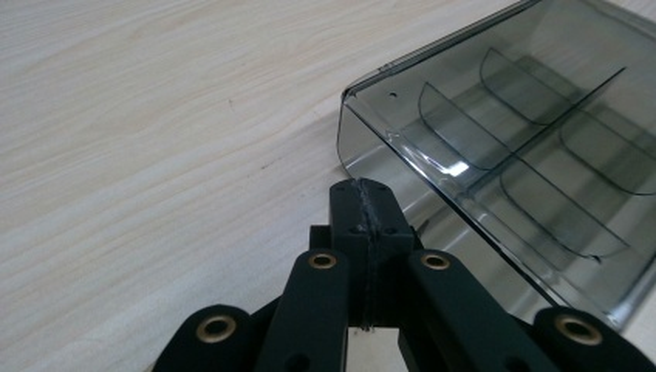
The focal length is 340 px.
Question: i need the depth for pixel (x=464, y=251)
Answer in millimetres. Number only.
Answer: 162

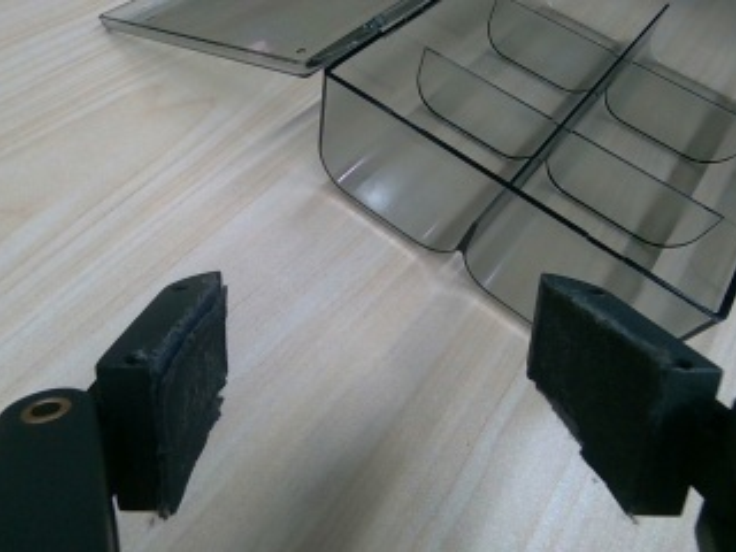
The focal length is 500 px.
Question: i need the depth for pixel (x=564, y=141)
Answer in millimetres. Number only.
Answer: 213

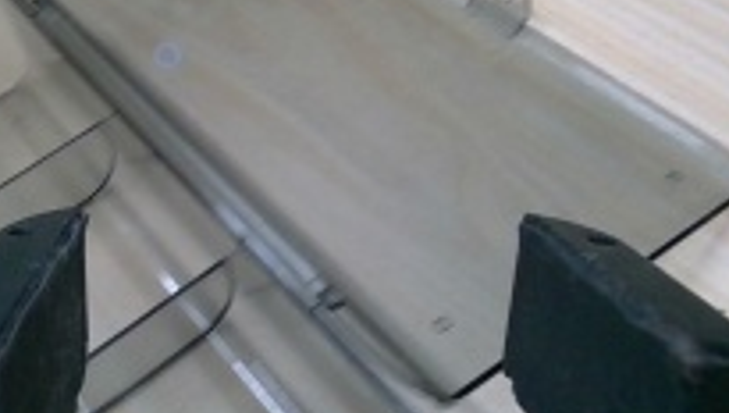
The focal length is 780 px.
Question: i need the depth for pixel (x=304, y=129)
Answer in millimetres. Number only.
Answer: 235

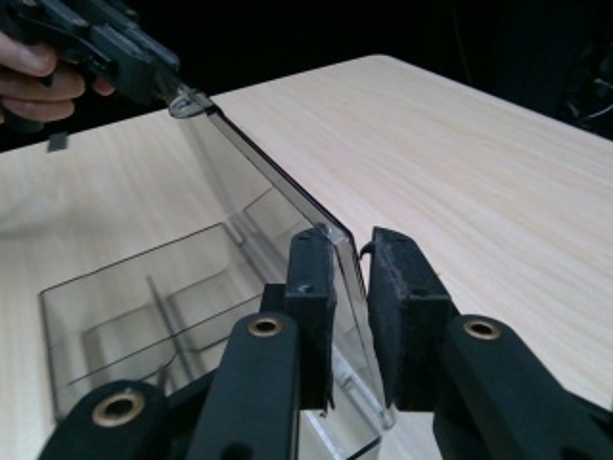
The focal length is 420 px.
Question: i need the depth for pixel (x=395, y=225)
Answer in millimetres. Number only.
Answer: 357

